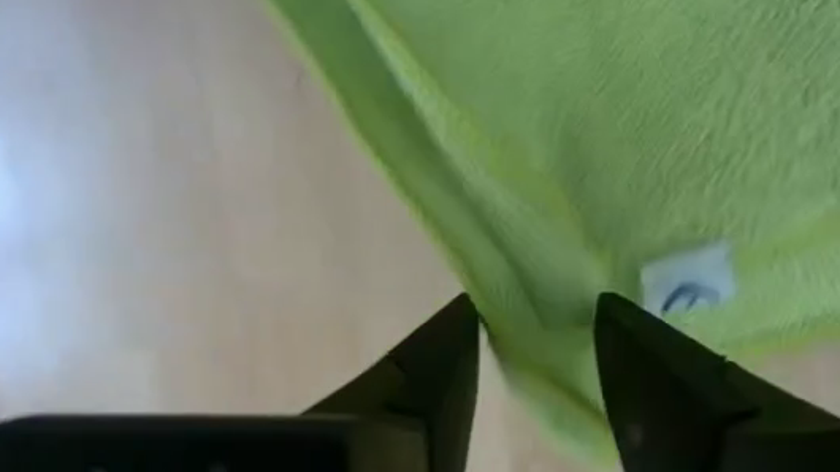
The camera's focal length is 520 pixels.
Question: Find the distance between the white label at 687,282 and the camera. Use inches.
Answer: Estimated at 5.1 in.

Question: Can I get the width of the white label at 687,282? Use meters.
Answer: The white label at 687,282: about 0.015 m.

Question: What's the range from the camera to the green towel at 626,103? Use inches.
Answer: Roughly 5.0 in.

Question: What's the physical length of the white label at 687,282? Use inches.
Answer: Best guess, 0.9 in.

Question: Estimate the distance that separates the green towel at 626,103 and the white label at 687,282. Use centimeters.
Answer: Just about 4.8 cm.

